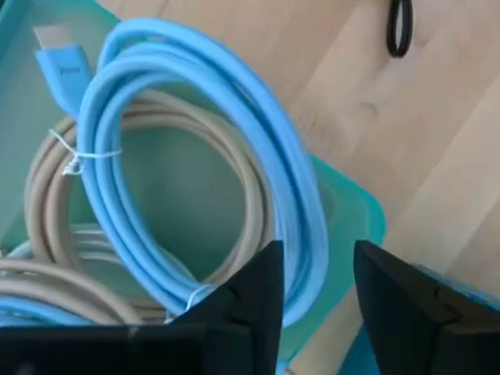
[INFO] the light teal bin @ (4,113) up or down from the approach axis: up
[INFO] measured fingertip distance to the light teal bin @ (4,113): 21.4cm
